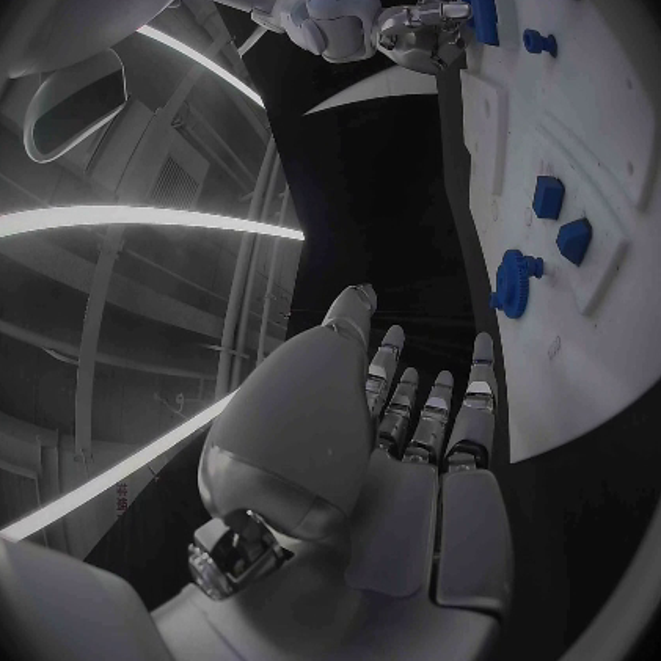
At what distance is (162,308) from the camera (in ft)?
5.247

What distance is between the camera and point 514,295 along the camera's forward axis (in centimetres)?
13.0

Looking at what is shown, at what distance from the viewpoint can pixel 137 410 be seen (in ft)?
5.632

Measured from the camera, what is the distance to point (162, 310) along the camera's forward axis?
63.04 inches
